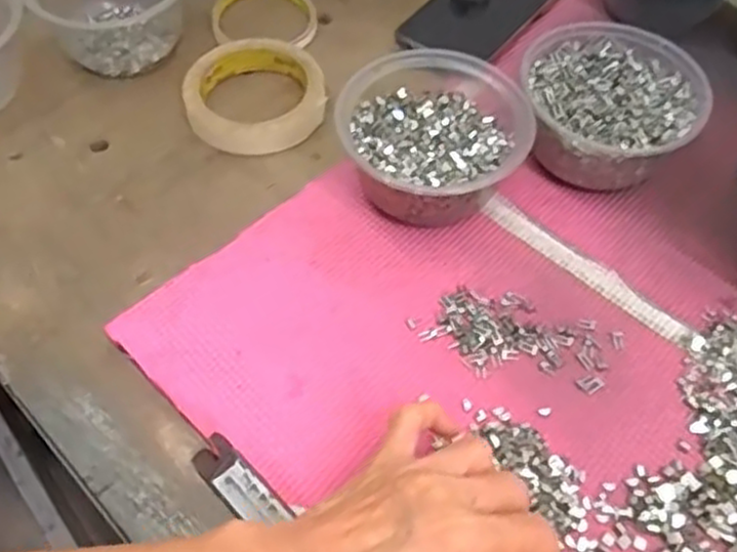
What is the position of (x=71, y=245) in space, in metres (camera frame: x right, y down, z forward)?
(-0.188, -0.019, 0.469)

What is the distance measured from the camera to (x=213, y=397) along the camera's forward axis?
401 millimetres

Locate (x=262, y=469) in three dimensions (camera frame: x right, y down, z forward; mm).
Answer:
(-54, 99, 384)

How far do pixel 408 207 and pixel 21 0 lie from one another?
0.299 meters

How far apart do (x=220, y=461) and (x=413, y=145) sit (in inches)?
8.75

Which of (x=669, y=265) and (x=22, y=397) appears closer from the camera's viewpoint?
(x=22, y=397)

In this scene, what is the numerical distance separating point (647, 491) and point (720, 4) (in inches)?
15.26

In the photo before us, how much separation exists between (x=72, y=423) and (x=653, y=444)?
1.009ft

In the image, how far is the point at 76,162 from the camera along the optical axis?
506 mm

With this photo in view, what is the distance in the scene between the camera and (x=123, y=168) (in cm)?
50.2

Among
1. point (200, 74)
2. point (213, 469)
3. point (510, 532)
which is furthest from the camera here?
point (200, 74)

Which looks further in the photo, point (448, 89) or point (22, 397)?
point (448, 89)

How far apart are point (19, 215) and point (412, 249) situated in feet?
0.833

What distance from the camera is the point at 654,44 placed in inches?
19.43

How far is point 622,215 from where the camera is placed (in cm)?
48.1

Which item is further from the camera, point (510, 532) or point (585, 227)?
point (585, 227)

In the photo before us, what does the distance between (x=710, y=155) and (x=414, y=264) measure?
23.0cm

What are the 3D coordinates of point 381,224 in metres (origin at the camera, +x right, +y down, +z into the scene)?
(0.008, -0.032, 0.471)

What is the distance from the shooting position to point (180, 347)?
0.414 meters

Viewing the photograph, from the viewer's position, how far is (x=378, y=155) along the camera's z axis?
43.5cm

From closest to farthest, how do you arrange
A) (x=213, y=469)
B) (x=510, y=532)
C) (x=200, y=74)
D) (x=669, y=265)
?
(x=510, y=532) → (x=213, y=469) → (x=669, y=265) → (x=200, y=74)

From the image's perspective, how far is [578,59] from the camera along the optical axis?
494 mm

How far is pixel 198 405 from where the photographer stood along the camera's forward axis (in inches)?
15.72
